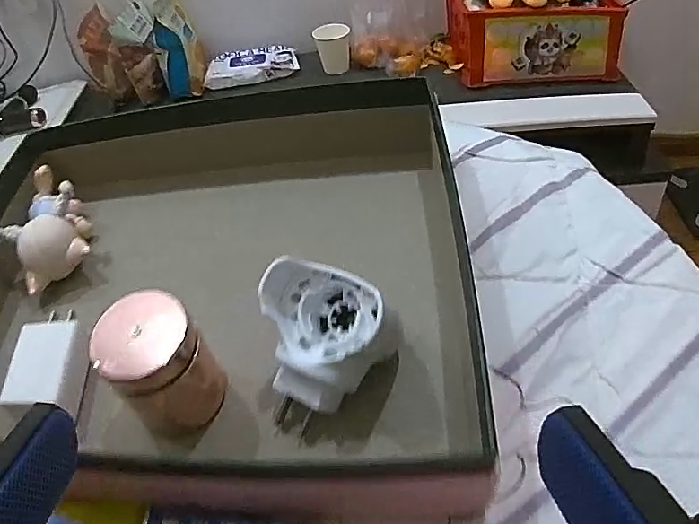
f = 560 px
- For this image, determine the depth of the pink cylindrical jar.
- ~8.5 inches.
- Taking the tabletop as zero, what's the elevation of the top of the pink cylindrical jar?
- ~2.2 inches.
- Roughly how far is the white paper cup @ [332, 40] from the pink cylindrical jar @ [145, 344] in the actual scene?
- ~37.1 inches.
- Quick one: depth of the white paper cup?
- ~40.7 inches.
